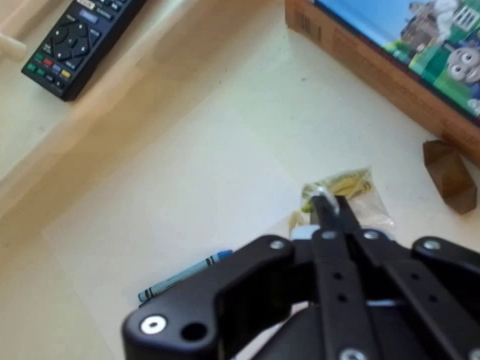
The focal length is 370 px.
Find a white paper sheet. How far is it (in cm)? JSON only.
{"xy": [157, 199], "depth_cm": 34.4}
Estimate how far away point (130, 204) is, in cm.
34.7
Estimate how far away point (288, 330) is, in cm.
8.7
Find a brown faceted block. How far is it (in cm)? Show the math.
Location: (450, 177)
Endpoints: (432, 140), (469, 211)
Size in pixels = sqrt((469 - 432)^2 + (211 - 140)^2) = 80 px
Real size ≈ 6.3 cm
Distance from the camera = focal length * real size / size in pixels = 370 * 6.3 / 80 = 29.1 cm
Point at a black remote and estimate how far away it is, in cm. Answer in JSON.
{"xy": [72, 47], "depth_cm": 28.1}
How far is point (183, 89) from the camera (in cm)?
36.3
